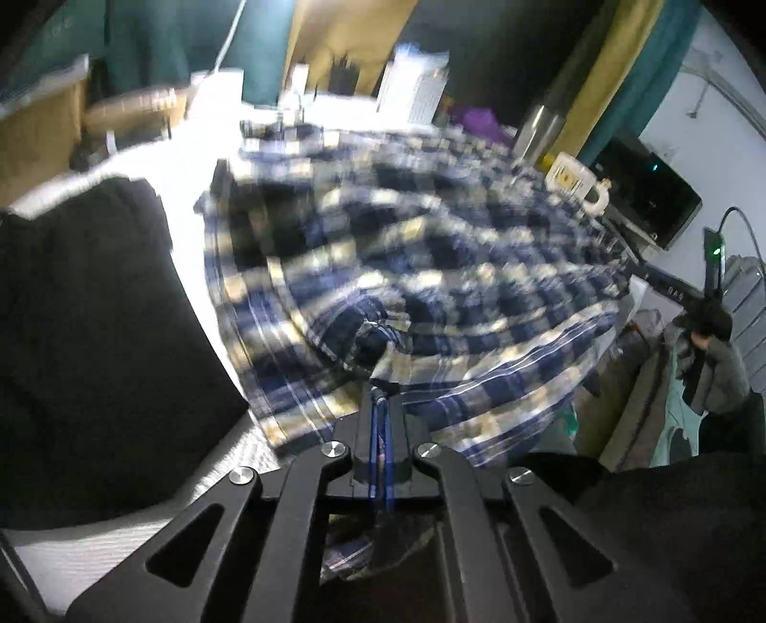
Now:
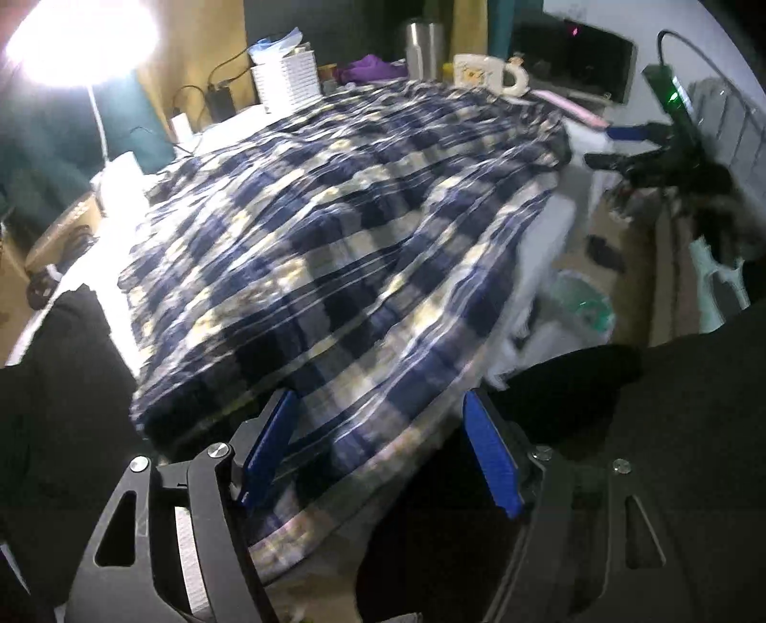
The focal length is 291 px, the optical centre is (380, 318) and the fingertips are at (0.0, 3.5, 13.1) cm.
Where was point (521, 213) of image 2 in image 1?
[587, 324]
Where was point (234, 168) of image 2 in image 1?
[347, 155]
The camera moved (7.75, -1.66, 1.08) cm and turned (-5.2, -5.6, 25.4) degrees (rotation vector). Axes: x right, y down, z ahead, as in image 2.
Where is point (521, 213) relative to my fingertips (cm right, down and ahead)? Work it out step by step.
In image 1: (587, 324)
Lens distortion: too large to triangulate
Depth by eye ≈ 15.7 cm
Right of the camera ≈ 8.8 cm
Down from the camera ≈ -6.5 cm
Offset = (right, down, depth) - fingertips = (8.8, -6.5, 15.7) - (0.0, 3.5, 13.1) = (8.8, -10.0, 2.6) cm
Is that point where the fingertips would close? no
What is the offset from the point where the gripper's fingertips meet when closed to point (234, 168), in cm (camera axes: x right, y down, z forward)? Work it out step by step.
In image 1: (347, 155)
Lens distortion: too large to triangulate
Depth by eye ≈ 24.5 cm
Right of the camera ≈ -15.0 cm
Down from the camera ≈ -15.4 cm
Offset = (right, down, depth) - fingertips = (-15.0, -15.4, 24.5) - (0.0, 3.5, 13.1) = (-15.0, -18.9, 11.4) cm
Is that point where the fingertips would close? no
